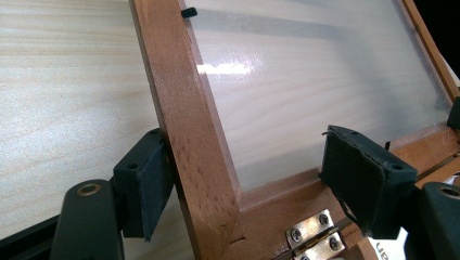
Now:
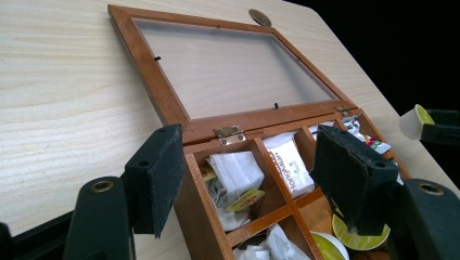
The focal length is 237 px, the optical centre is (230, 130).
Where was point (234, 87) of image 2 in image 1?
[291, 97]
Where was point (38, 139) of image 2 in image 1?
out of view
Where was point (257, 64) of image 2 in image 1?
[321, 57]
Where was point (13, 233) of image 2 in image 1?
out of view
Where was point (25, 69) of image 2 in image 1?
out of view
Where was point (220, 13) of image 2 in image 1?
out of view
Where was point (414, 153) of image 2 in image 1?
out of view
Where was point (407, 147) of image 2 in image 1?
out of view
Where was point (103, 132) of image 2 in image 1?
hidden
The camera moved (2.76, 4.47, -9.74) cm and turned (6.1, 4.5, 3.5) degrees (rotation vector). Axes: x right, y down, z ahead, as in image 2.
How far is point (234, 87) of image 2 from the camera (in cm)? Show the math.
In image 1: (291, 97)
Lens distortion: small
With the camera's turn undone = (291, 97) rotated by (-6.1, -4.5, -3.5) degrees = (270, 120)
Disparity in x = 270 - 234 = 36 px
Pixels from centre = 270 - 230 = 40 px
Depth = (focal length * move right - pixels from centre * move ahead) / disparity = (237 * 2.76 - 40 * (-9.74)) / 36 = (654.12 - (-389.6)) / 36 = 1043.72 / 36 = 29.0 cm
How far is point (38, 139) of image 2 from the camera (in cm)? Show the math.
In image 1: out of view, so can't triangulate
Estimated depth ≈ 16.5 cm
